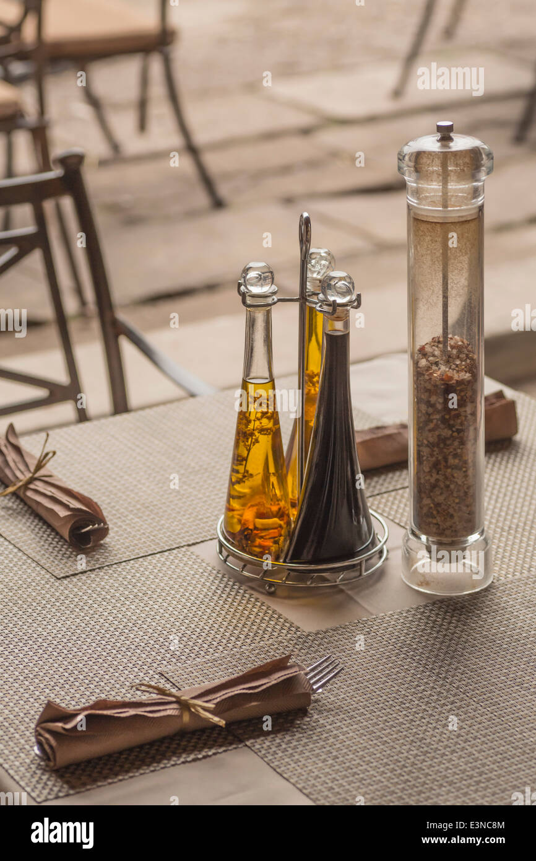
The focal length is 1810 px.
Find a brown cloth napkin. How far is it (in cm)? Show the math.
Location: (167, 712)
Edges: (38, 743), (306, 681)
Apparent size = √((306 − 38)² + (743 − 681)²) = 275 px
Physical size ≈ 17.6 cm
Distance = focal length × physical size / apparent size = 1810 × 17.6 / 275 = 115.8 cm
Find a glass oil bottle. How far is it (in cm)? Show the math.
Location: (259, 433)
Edges: (256, 262), (259, 557)
Apparent size = √((259 − 256)² + (557 − 262)²) = 295 px
Physical size ≈ 21.1 cm
Distance = focal length × physical size / apparent size = 1810 × 21.1 / 295 = 129.5 cm
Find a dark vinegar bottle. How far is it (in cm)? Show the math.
Location: (332, 450)
Edges: (330, 560), (337, 274)
Apparent size = √((337 − 330)² + (560 − 274)²) = 286 px
Physical size ≈ 20.3 cm
Distance = focal length × physical size / apparent size = 1810 × 20.3 / 286 = 128.5 cm
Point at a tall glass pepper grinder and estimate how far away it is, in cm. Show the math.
Location: (447, 362)
Edges: (443, 125), (447, 593)
Apparent size = √((447 − 443)² + (593 − 125)²) = 468 px
Physical size ≈ 32.4 cm
Distance = focal length × physical size / apparent size = 1810 × 32.4 / 468 = 125.3 cm
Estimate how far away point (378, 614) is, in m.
1.278
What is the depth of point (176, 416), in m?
1.606
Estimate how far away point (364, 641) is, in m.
1.250
